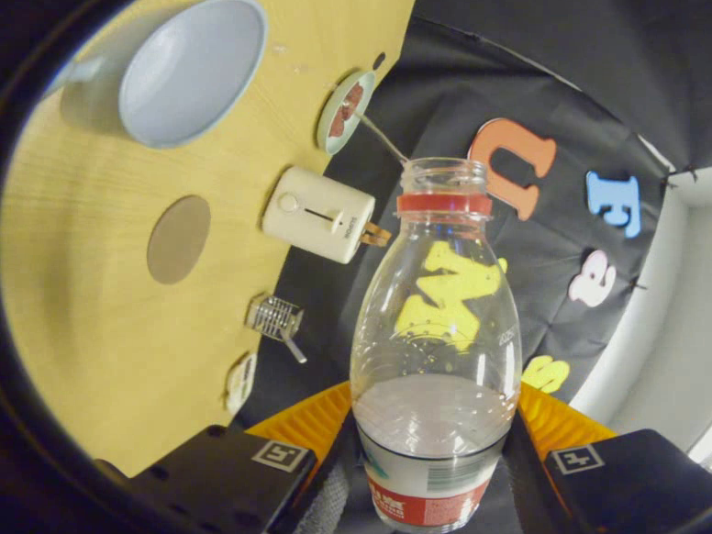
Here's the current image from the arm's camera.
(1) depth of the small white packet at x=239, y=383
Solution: 64.1 centimeters or so.
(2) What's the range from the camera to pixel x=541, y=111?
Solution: The depth is 74.3 centimeters.
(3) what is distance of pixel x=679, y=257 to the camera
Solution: Around 95.9 centimeters.
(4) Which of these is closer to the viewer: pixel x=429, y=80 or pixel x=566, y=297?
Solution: Looks like pixel x=429, y=80.
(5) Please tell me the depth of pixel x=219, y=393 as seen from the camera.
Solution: I'd say 56.2 centimeters.
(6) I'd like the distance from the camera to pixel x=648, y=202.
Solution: I'd say 85.7 centimeters.
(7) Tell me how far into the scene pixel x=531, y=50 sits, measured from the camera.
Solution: I'd estimate 60.2 centimeters.
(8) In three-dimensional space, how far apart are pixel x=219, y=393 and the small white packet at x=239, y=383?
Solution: I'd say 8.3 centimeters.
